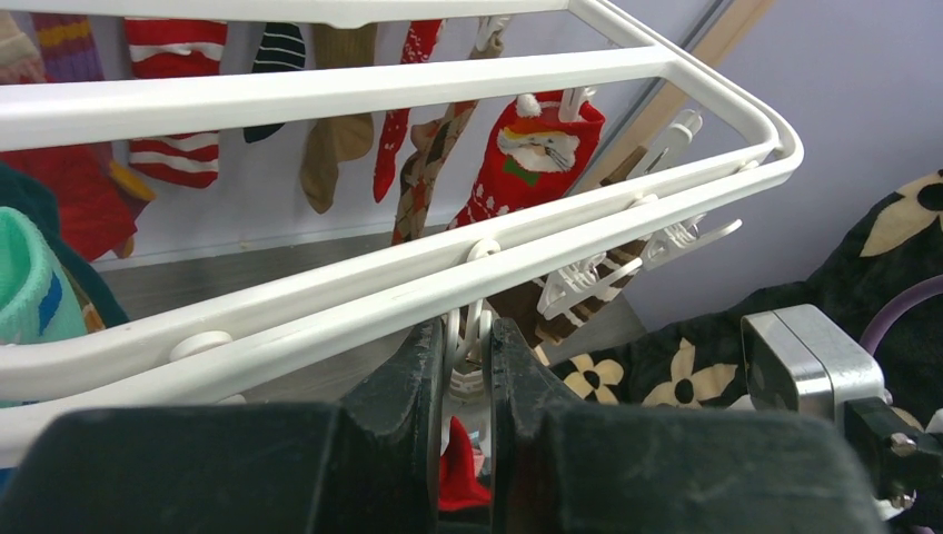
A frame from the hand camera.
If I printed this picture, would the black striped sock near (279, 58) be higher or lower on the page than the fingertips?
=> Higher.
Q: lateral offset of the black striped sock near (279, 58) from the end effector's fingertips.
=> 16.3 cm left.
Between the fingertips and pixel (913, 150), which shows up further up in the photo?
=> Pixel (913, 150).
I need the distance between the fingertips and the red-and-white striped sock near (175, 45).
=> 37.0 cm.
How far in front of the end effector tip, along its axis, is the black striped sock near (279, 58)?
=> 32.3 cm.
